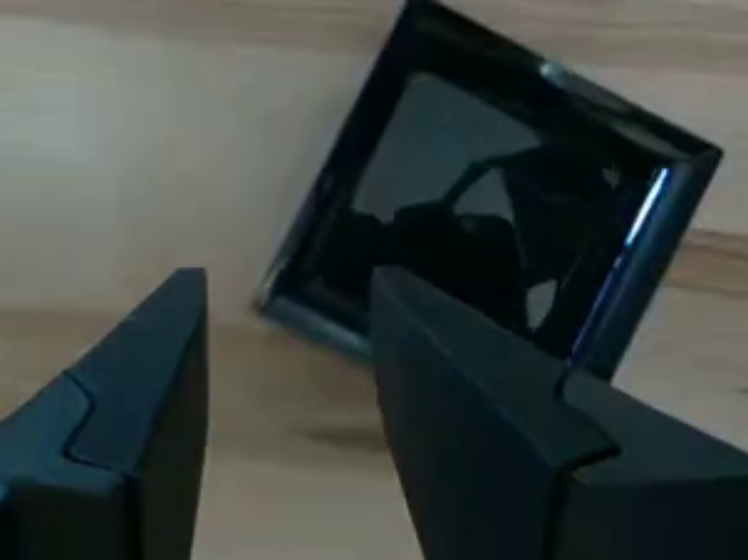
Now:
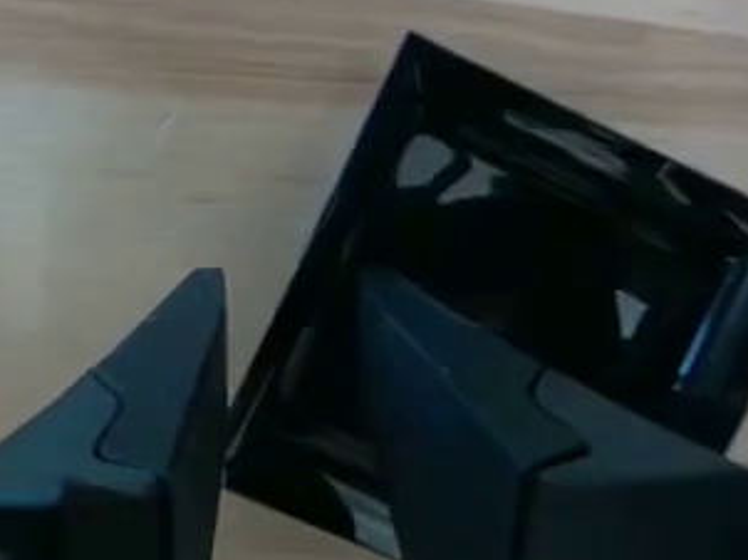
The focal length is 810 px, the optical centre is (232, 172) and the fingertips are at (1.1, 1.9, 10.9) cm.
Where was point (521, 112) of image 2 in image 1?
[498, 55]
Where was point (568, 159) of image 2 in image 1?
[532, 92]
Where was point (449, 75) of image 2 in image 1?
[444, 25]
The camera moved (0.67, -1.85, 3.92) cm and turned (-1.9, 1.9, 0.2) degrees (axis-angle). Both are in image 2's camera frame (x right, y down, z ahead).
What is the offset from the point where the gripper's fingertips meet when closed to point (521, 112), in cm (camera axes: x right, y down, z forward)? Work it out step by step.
Same point in image 1: (498, 55)
Lens distortion: small
Corrected for the turn = (498, 55) rotated by (1.9, -1.9, -0.2) degrees = (469, 28)
Disparity in y = 28 − 112 = -84 px
Pixels from centre = 28 − 172 = -144 px
Depth = (focal length × move down − pixels from centre × move ahead) ÷ disparity = (810 × (-1.85) − (-144) × 3.92) ÷ (-84) = (-1498.5 − (-564.48)) ÷ (-84) = -934.02 ÷ (-84) = 11.1 cm
Right of the camera = (x − centre x) × depth ÷ focal length = (521 − 232) × 11.1 ÷ 810 = 4.0 cm
Down from the camera = (y − centre y) × depth ÷ focal length = (112 − 172) × 11.1 ÷ 810 = -0.8 cm
Offset = (right, down, depth) − fingertips = (4.0, -0.8, 11.1) − (1.1, 1.9, 10.9) = (2.9, -2.7, 0.2) cm
Is that point where the fingertips would close? no
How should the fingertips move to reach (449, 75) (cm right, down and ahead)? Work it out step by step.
Same point in image 1: (444, 25)
Lens distortion: small
Corrected for the turn = (444, 25) rotated by (1.9, -1.9, -0.2) degrees = (416, -2)
Disparity in y = -2 − 75 = -77 px
Pixels from centre = -2 − 172 = -174 px
Depth = (focal length × move down − pixels from centre × move ahead) ÷ disparity = (810 × (-1.85) − (-174) × 3.92) ÷ (-77) = (-1498.5 − (-682.08)) ÷ (-77) = -816.42 ÷ (-77) = 10.6 cm
Right of the camera = (x − centre x) × depth ÷ focal length = (449 − 232) × 10.6 ÷ 810 = 2.8 cm
Down from the camera = (y − centre y) × depth ÷ focal length = (75 − 172) × 10.6 ÷ 810 = -1.3 cm
Offset = (right, down, depth) − fingertips = (2.8, -1.3, 10.6) − (1.1, 1.9, 10.9) = (1.7, -3.2, -0.3) cm
Is that point where the fingertips would close? no
